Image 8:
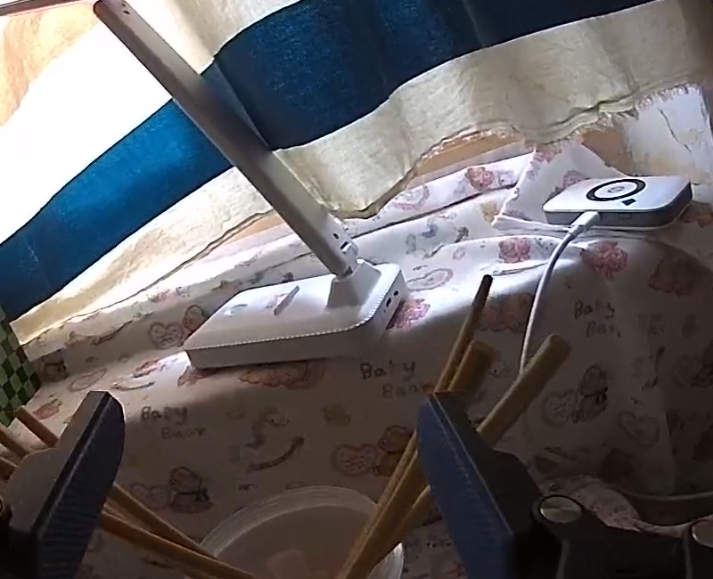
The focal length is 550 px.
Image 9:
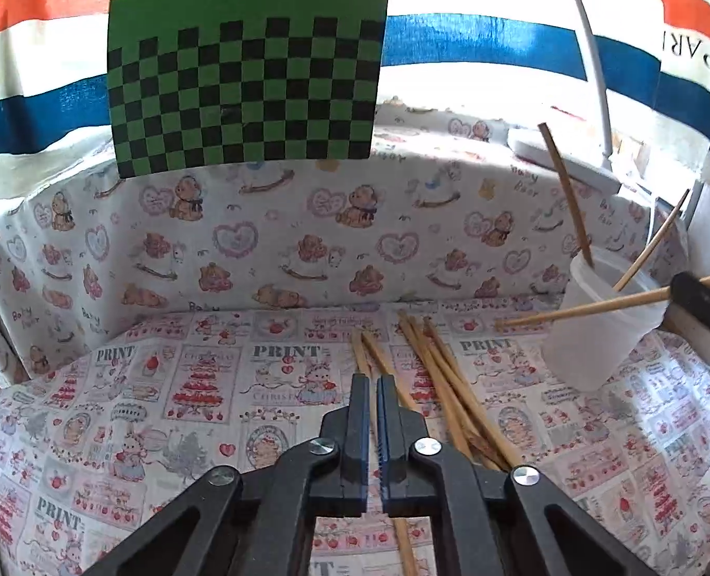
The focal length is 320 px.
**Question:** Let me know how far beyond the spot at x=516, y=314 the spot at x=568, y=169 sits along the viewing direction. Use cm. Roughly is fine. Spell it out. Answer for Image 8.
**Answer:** nine centimetres

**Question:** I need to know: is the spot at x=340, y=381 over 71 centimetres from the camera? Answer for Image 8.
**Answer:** no

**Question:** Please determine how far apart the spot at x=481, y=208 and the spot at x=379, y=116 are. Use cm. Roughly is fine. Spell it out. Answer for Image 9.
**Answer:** fourteen centimetres

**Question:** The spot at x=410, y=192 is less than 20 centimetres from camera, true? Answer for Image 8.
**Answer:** no

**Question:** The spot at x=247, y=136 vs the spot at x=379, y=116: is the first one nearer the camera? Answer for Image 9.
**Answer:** yes

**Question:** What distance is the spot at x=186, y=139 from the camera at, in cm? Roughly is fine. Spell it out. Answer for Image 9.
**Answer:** sixteen centimetres

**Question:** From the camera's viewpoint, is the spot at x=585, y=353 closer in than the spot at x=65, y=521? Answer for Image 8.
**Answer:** no

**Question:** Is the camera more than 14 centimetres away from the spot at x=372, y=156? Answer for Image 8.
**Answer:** yes

